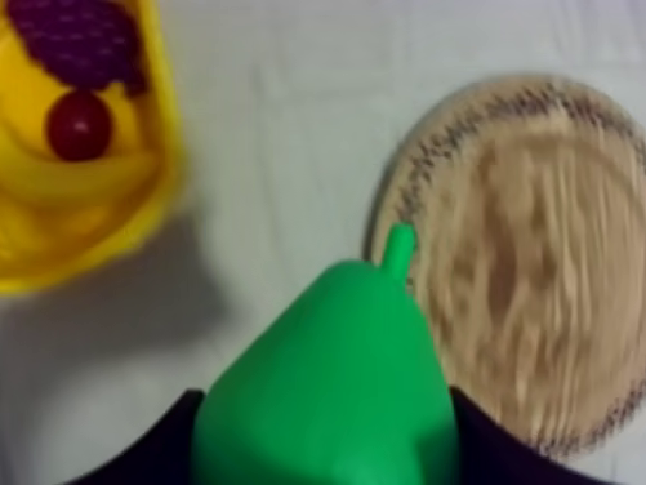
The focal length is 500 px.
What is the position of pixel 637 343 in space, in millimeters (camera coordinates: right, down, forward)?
(291, 92, 387)

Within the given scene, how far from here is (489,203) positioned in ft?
1.233

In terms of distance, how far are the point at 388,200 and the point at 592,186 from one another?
0.611ft

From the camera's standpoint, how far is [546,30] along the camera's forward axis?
0.382m

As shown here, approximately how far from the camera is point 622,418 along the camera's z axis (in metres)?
0.387

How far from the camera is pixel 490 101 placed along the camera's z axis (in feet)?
1.235

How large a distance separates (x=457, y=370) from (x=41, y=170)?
1.116 ft

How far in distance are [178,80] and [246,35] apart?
0.064 m

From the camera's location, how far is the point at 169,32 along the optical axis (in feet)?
1.143

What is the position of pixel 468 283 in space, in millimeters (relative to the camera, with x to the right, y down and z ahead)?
(112, 31, 373)

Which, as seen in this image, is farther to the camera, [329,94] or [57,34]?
[329,94]

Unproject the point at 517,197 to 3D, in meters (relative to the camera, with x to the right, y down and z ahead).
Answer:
(0.156, -0.036, 0.379)

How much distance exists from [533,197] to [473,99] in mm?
92

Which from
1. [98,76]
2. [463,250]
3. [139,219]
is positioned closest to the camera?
[139,219]

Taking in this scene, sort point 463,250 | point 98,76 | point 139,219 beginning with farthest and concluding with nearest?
point 463,250 > point 98,76 > point 139,219

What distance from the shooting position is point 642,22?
0.395 m

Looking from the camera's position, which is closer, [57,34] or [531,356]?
[57,34]

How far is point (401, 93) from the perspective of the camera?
375 millimetres

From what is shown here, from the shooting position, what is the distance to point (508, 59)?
0.379 meters

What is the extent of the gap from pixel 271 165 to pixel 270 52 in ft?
0.298

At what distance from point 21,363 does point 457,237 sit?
0.361m

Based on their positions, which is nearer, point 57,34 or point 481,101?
point 57,34

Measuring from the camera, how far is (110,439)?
1.150ft
